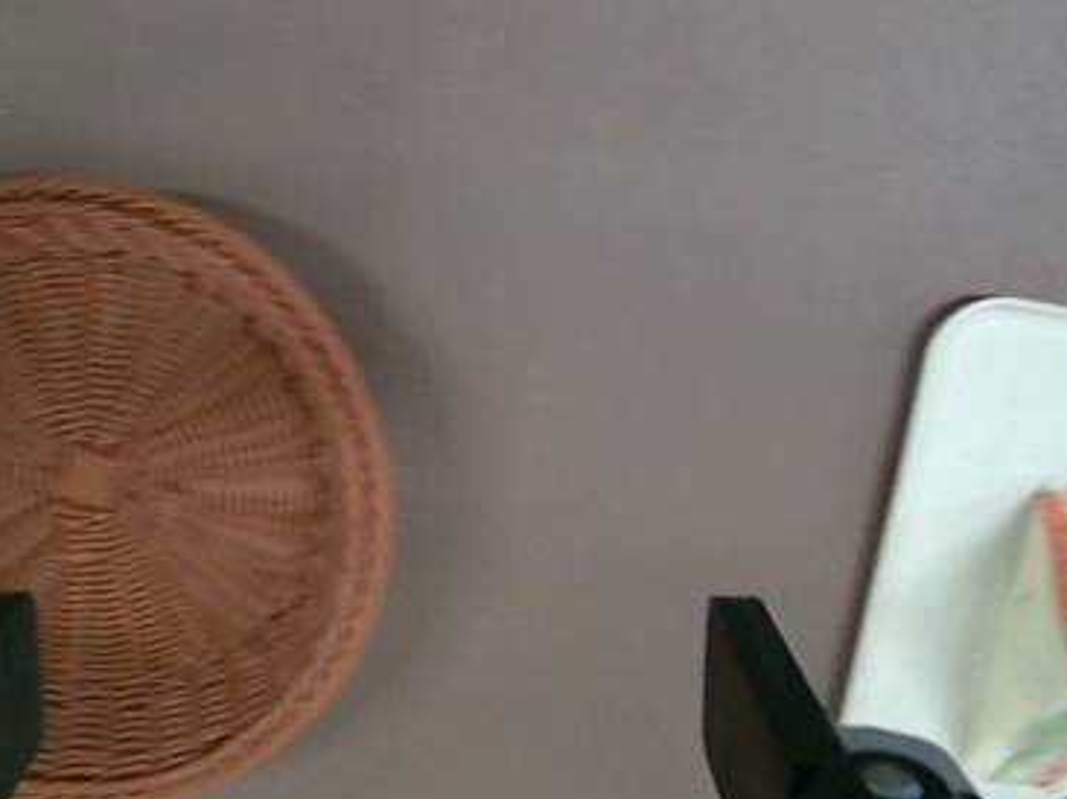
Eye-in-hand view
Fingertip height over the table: 37.7 centimeters
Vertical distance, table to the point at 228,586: 1.5 centimeters
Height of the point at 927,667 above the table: 0.0 centimeters
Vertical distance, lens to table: 53.2 centimeters
